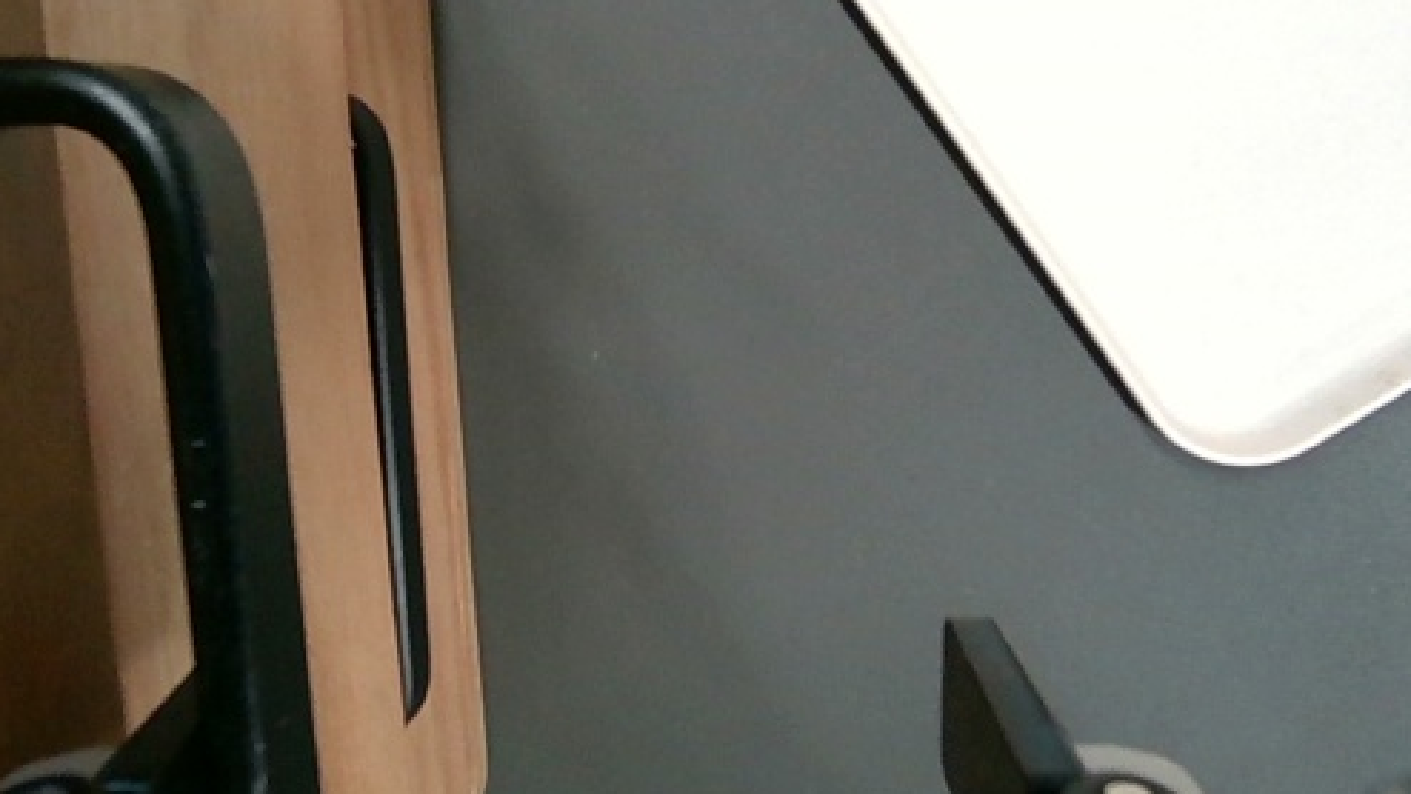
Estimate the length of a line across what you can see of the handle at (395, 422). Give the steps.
Real size: about 15.7 cm
Edges: (369, 108), (420, 706)
Apparent size = sqrt((420 - 369)^2 + (706 - 108)^2) = 600 px
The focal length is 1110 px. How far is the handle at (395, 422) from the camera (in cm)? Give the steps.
Distance = focal length * real size / apparent size = 1110 * 15.7 / 600 = 29.0 cm
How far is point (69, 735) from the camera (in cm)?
13.9
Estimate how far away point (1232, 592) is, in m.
0.374
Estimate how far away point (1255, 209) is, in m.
0.356
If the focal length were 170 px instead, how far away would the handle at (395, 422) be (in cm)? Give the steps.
Distance = focal length * real size / apparent size = 170 * 15.7 / 600 = 4.4 cm
